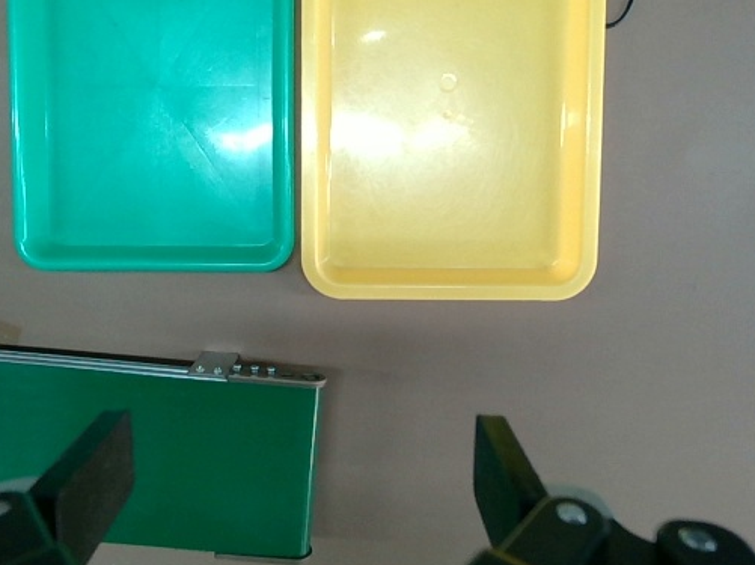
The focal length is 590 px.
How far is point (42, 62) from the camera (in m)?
0.534
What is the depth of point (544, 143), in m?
0.540
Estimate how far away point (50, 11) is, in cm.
53.5
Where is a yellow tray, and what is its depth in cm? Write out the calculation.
Pixel: (452, 62)
Endpoints: (302, 109), (600, 109)
Span in the image = 600 - 302 = 298 px
Real span ≈ 26.4 cm
Depth = focal length * real span / span in the image = 590 * 26.4 / 298 = 52.3 cm
